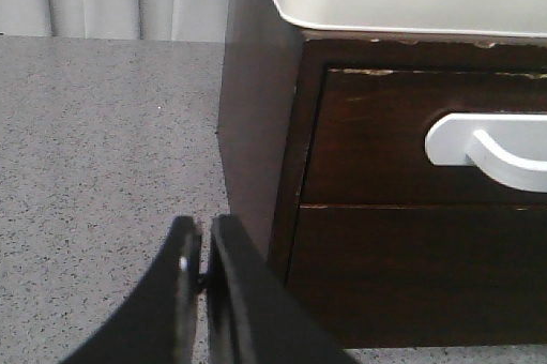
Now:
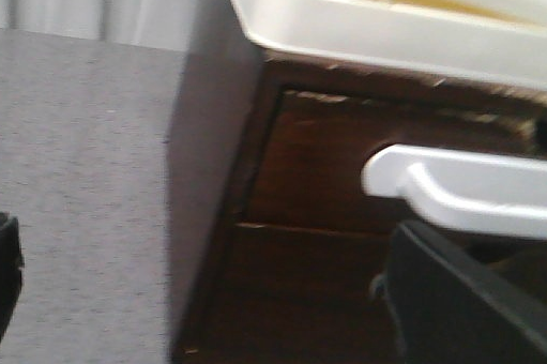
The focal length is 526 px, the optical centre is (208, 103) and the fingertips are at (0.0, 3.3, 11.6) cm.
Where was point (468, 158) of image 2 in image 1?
[534, 120]
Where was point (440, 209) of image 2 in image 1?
[516, 173]
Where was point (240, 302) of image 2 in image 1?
[314, 283]
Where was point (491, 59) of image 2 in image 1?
[544, 16]
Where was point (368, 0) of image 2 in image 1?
out of view
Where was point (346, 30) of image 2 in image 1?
[385, 2]
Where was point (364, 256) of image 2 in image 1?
[437, 228]
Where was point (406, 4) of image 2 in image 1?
out of view
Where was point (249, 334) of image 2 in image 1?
[330, 314]
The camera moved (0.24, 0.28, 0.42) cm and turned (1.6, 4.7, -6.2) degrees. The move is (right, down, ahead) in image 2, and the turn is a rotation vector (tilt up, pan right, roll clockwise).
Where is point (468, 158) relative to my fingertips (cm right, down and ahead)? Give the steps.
In image 1: (534, 120)
Lens distortion: small
With the camera's turn undone = (534, 120) rotated by (-1.6, -4.7, 6.2) degrees = (473, 165)
Shift in y = 165 − 158 = 7 px, too small to triangulate
Depth ≈ 27.5 cm
Right of the camera ≈ 13.4 cm
Down from the camera ≈ 2.8 cm
Offset = (right, down, depth) − fingertips = (13.4, 2.8, 27.5) − (0.0, 3.3, 11.6) = (13.4, -0.5, 15.9) cm
Between the fingers? no
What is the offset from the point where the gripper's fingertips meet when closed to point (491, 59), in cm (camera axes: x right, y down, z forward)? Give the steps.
In image 1: (544, 16)
Lens distortion: small
With the camera's turn undone = (544, 16) rotated by (-1.6, -4.7, 6.2) degrees = (491, 67)
Shift in y = 67 − 59 = 8 px, too small to triangulate
Depth ≈ 26.3 cm
Right of the camera ≈ 14.0 cm
Down from the camera ≈ -2.2 cm
Offset = (right, down, depth) − fingertips = (14.0, -2.2, 26.3) − (0.0, 3.3, 11.6) = (14.0, -5.5, 14.7) cm
Between the fingers? no
